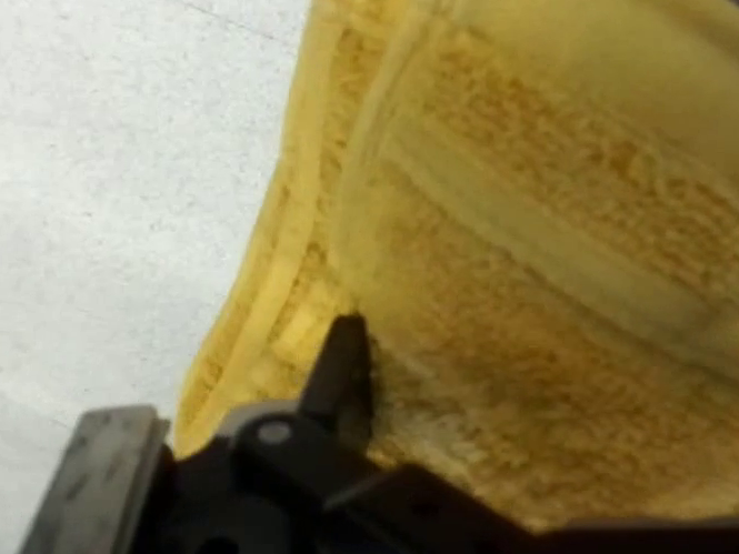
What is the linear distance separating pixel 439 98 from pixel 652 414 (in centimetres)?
6.4

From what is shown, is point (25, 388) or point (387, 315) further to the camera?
point (25, 388)

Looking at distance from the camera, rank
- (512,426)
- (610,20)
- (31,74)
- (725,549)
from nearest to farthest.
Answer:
1. (725,549)
2. (610,20)
3. (512,426)
4. (31,74)

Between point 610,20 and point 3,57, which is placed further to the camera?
point 3,57

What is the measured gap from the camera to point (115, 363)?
1.134 m

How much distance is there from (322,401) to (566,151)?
0.054 m

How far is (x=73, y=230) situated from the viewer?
1.086m

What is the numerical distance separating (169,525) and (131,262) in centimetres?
101.1

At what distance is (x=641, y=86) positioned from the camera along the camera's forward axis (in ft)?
0.393

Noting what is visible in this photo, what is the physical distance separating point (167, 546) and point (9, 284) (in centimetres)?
113.6

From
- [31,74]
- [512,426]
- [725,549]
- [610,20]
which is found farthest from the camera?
[31,74]

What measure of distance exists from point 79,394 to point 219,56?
519mm

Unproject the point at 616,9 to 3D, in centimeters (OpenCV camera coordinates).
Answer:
(3.7, -4.0, 11.7)

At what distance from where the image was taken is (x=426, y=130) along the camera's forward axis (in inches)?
5.07

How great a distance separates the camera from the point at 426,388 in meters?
0.144

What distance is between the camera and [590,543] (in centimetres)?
8.9

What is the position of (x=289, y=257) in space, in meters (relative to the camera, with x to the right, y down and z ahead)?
(-0.014, -0.004, 0.146)

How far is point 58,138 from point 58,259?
0.530 feet

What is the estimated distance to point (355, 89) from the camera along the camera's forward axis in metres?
0.133

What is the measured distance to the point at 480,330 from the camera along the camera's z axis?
137 mm

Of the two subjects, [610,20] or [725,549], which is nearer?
[725,549]

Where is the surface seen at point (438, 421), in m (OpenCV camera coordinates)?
(0.012, 0.026, 0.145)

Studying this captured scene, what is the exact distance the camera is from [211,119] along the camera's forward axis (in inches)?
38.30
